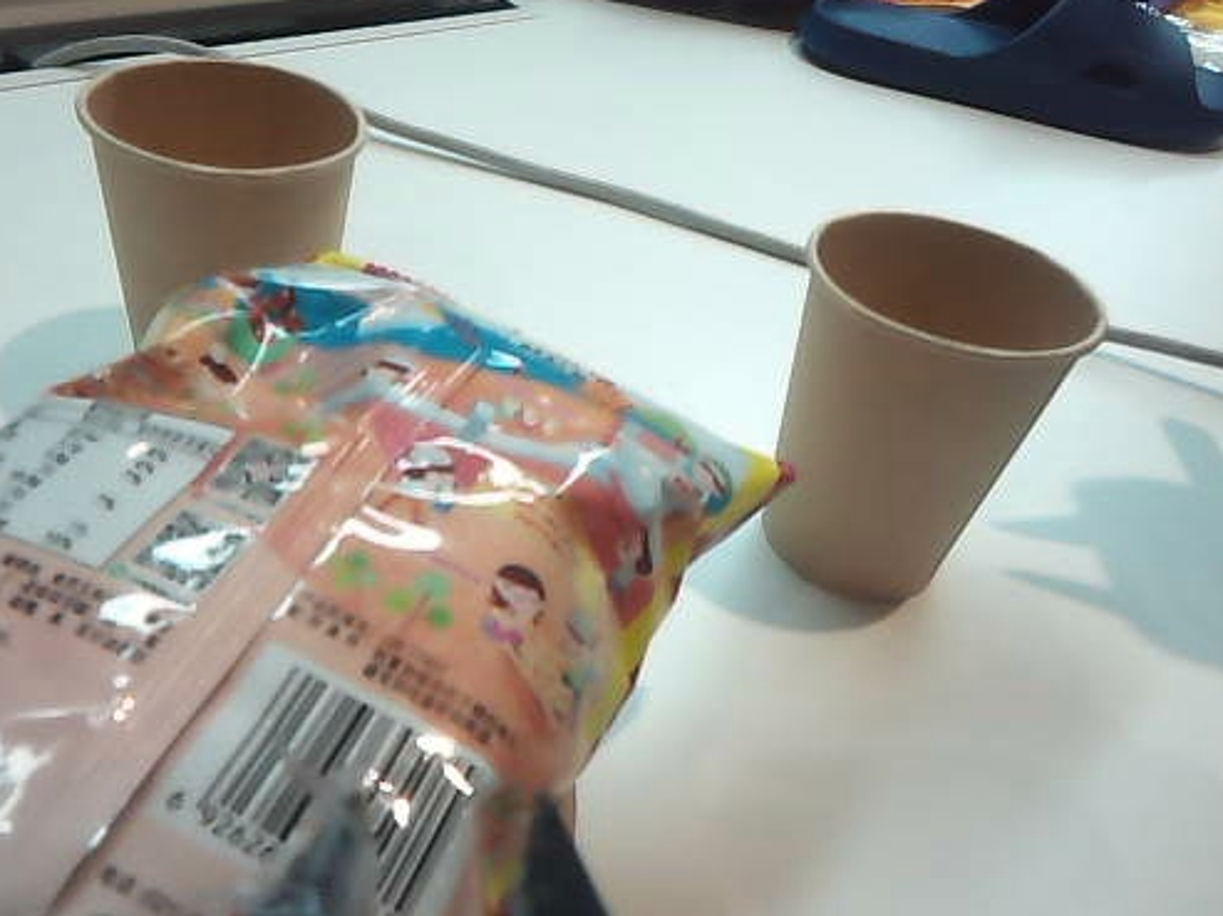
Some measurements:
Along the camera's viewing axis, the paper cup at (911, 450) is 285 millimeters out.
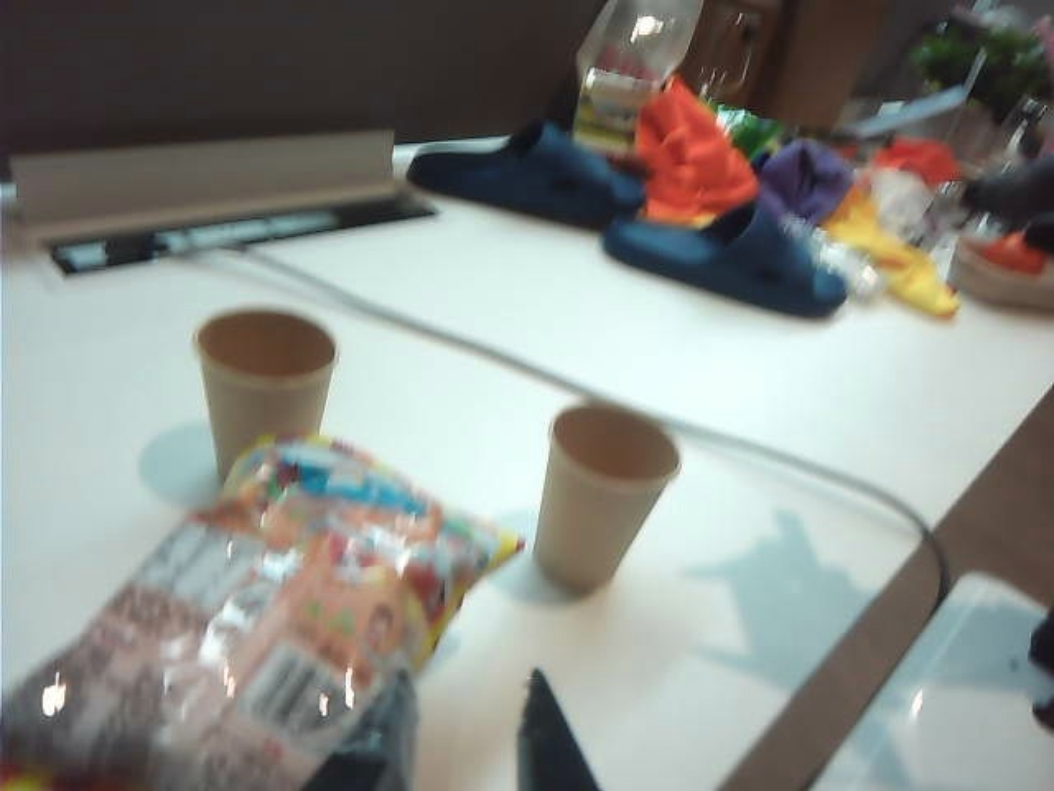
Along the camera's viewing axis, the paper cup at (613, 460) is 454 millimeters out.
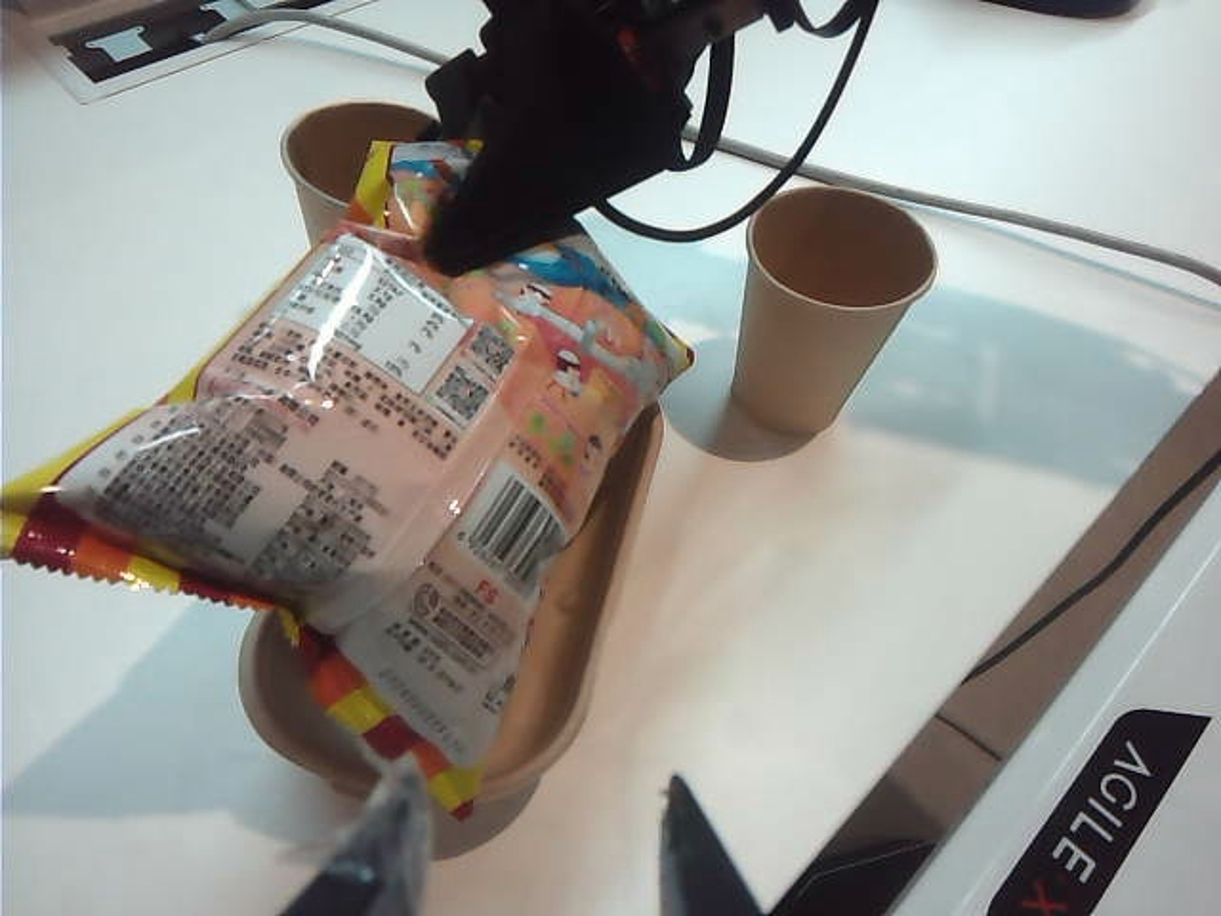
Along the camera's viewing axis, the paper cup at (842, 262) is 386 millimeters out.
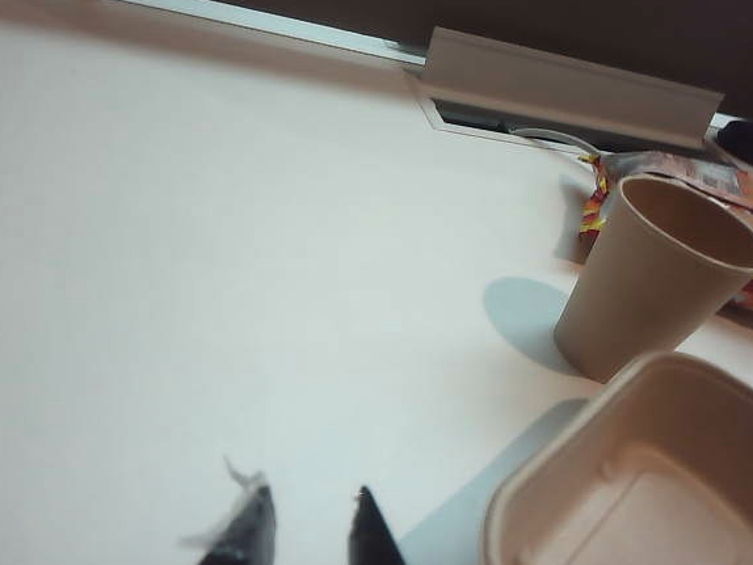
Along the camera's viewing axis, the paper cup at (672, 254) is 275 millimeters out.
